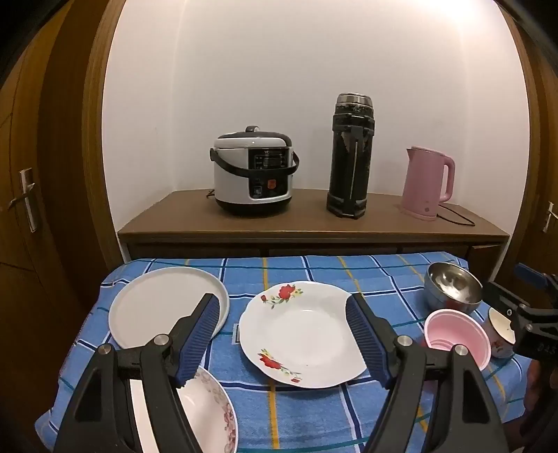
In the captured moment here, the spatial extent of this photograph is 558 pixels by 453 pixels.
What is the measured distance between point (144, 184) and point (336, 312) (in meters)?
0.618

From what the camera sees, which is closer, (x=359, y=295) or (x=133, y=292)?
(x=359, y=295)

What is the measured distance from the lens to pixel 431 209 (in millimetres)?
567

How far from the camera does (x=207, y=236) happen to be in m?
0.444

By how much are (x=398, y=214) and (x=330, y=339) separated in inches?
20.67

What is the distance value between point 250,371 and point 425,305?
313 millimetres

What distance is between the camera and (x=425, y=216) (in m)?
0.574

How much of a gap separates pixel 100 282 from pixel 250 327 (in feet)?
1.407

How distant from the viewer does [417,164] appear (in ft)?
1.803

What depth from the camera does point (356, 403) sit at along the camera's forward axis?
0.559 feet

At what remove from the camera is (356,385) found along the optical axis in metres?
0.192

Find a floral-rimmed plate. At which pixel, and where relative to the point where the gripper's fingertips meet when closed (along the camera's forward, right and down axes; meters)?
[209,414], offset (0.018, -0.070, 0.138)

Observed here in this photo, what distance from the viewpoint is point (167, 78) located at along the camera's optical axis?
1.738 ft

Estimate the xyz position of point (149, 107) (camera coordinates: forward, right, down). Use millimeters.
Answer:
(475, -407, -411)

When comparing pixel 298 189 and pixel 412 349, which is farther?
pixel 298 189

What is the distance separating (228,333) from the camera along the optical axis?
0.850 feet

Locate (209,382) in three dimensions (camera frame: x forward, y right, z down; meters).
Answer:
(0.172, -0.071, 0.144)
